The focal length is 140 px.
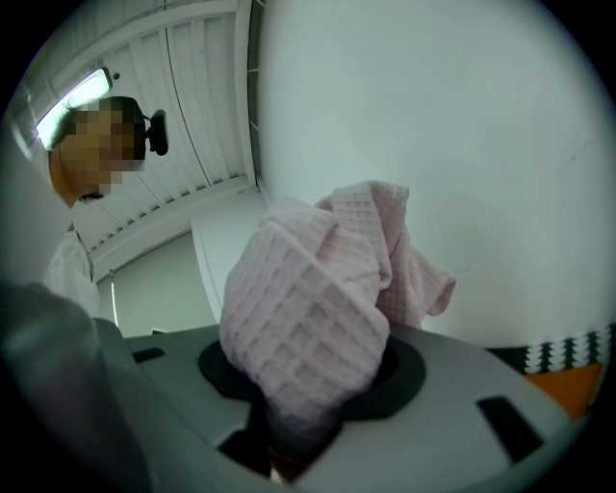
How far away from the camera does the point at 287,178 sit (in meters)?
1.049

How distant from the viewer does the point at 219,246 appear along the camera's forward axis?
1577 millimetres

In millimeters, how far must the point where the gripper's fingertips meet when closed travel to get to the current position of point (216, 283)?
1712

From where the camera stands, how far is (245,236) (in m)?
1.664

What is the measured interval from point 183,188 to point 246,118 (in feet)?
4.227

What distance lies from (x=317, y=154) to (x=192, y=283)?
202.8 centimetres

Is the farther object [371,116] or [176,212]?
[176,212]

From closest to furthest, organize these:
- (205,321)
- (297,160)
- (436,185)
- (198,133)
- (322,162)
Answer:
1. (436,185)
2. (322,162)
3. (297,160)
4. (198,133)
5. (205,321)

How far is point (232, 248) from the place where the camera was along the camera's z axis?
5.211 ft

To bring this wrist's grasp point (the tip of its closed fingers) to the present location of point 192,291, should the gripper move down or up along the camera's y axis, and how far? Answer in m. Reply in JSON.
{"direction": "down", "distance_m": 0.562}

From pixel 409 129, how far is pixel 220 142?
1891 millimetres

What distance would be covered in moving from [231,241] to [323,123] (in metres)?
1.568

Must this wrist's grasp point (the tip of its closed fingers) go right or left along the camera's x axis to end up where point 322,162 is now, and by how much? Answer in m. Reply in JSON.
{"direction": "right", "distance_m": 0.067}

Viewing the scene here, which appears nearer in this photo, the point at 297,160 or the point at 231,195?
the point at 297,160

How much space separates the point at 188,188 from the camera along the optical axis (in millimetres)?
1595

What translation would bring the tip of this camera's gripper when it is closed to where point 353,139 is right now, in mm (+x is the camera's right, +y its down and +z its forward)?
(156, -408, 318)

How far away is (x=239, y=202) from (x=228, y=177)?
1.452ft

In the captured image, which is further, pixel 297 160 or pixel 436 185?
pixel 297 160

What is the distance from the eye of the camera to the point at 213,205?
69.34 inches

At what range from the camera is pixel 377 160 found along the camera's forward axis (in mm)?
384

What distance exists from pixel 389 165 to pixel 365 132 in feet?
0.444

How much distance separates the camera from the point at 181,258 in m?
1.644

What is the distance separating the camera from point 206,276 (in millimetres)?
1423

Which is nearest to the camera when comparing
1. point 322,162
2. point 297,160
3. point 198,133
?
point 322,162

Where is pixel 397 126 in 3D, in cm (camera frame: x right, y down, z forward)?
(23.0, -30.6, 28.6)

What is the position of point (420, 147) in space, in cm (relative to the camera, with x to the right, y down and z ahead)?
(26.7, -23.2, 26.5)

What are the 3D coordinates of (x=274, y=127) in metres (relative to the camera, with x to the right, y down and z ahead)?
(-0.276, -0.905, 0.948)
